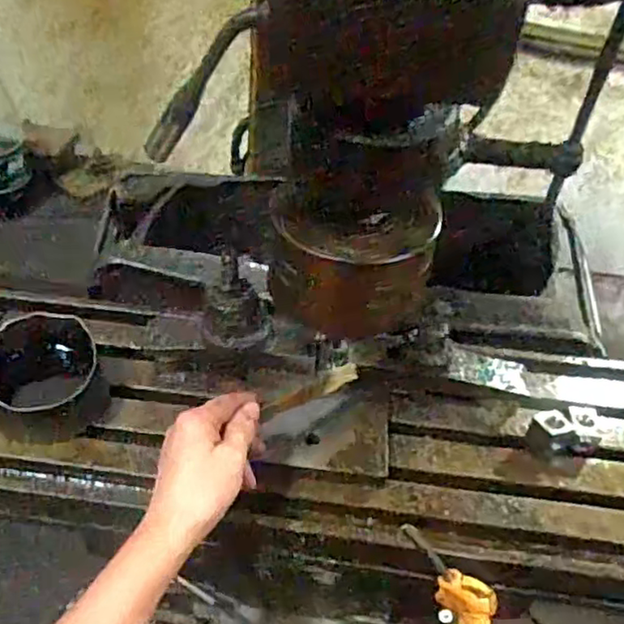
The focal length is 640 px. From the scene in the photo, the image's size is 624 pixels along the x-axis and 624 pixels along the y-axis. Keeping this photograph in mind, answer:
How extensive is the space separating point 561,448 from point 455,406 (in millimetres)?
95

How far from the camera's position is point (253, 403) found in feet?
1.52

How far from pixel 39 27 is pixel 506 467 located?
5.294 ft

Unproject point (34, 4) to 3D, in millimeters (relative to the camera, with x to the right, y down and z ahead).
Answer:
(-685, -745, 1624)

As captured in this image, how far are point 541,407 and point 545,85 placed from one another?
1.21 m

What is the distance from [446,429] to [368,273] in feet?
0.53

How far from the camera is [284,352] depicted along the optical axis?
23.14 inches

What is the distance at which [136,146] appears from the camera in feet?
5.84

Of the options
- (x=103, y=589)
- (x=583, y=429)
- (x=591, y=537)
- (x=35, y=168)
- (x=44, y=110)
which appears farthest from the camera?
(x=44, y=110)

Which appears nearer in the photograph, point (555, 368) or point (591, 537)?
point (591, 537)

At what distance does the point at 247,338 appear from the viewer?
1.895ft

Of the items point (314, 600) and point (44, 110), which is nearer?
point (314, 600)

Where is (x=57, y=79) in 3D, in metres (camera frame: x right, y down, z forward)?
(-0.665, -0.596, 1.701)

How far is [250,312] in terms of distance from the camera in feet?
1.90

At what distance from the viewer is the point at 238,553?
24.10 inches

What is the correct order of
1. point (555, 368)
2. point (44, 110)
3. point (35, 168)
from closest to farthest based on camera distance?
point (555, 368) < point (35, 168) < point (44, 110)

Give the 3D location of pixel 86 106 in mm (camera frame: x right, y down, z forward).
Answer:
(-600, -536, 1730)

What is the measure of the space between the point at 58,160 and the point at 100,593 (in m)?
1.33

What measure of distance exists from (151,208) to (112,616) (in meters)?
0.51

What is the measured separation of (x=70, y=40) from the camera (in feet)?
5.46

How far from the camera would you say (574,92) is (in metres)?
1.60

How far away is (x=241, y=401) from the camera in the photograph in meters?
0.47

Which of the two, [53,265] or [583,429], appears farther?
[53,265]
